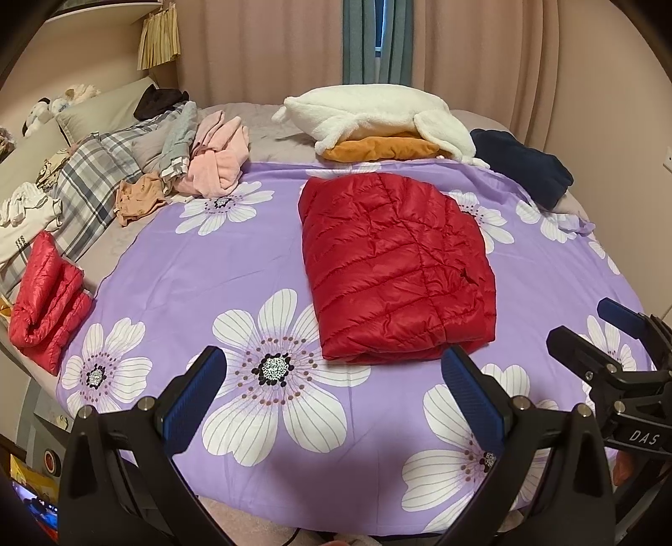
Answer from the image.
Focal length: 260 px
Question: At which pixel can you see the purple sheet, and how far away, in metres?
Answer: (210,269), 0.415 meters

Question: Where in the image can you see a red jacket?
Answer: (395,269)

